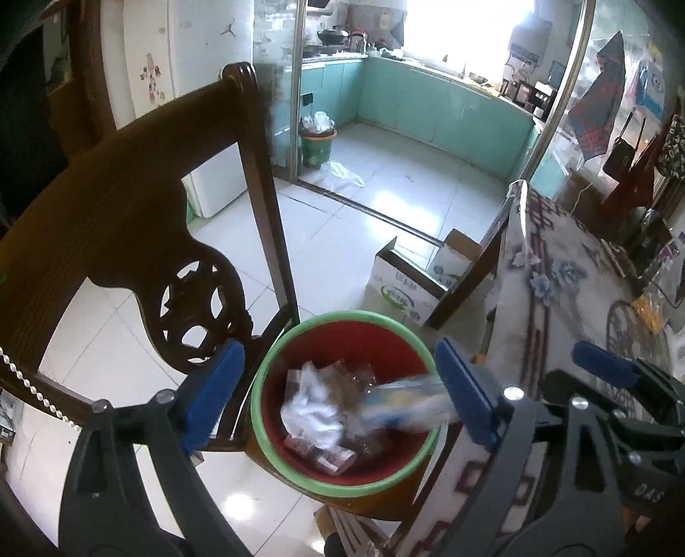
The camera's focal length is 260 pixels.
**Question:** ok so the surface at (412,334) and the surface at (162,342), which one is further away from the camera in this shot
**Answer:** surface at (412,334)

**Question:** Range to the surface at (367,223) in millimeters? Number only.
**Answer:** 1485

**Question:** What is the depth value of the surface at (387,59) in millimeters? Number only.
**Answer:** 1881

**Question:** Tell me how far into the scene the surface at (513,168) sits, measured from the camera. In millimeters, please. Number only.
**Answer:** 2013

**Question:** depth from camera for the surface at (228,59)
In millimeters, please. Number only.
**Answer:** 865

